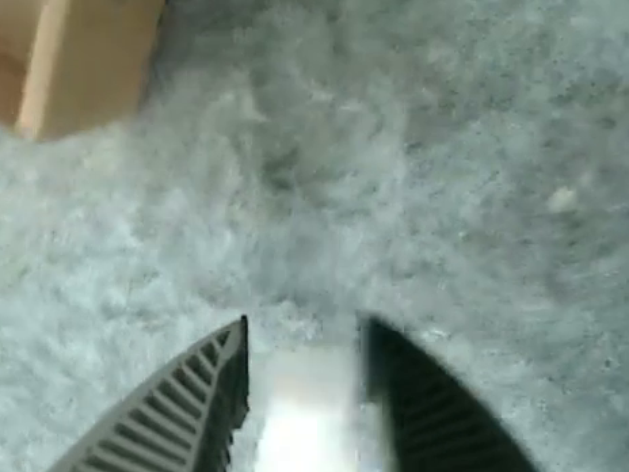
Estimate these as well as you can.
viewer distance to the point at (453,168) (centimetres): 16.9
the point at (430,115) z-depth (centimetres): 16.5
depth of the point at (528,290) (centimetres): 17.8
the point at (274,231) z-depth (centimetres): 18.6
